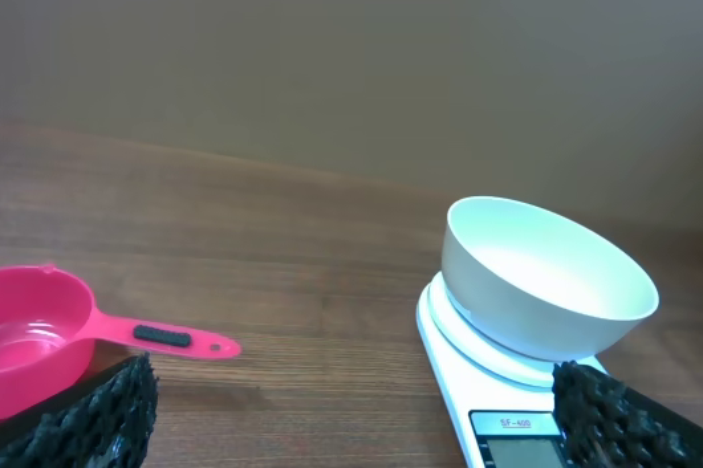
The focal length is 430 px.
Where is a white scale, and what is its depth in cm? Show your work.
Position in the image: (495, 382)
Opposite edges: (442, 392), (532, 359)
Size in pixels = √((532 − 442)² + (392 − 359)²) = 96 px
Physical size ≈ 7.2 cm
Distance from the camera = focal length × physical size ÷ size in pixels = 430 × 7.2 ÷ 96 = 32.2 cm
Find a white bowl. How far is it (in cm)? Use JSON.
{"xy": [560, 284], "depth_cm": 40.1}
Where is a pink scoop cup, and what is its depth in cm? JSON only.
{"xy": [24, 321], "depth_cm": 27.6}
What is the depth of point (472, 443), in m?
0.269
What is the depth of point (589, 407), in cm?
8.8
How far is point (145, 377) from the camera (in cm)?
9.1
